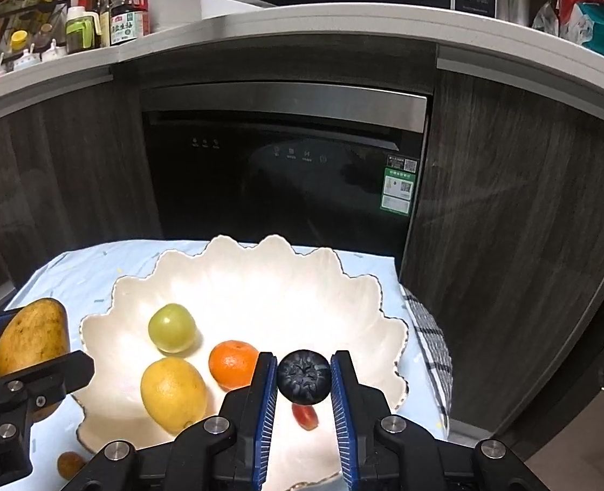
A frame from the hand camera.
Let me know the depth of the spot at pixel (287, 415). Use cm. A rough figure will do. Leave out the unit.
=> 25
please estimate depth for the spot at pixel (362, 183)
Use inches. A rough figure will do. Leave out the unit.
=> 19
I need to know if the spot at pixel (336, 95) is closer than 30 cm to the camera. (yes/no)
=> No.
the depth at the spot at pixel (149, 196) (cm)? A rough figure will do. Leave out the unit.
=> 75
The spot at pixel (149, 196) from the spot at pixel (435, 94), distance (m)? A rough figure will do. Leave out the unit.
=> 0.67
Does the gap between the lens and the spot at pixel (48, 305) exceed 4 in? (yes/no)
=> Yes.
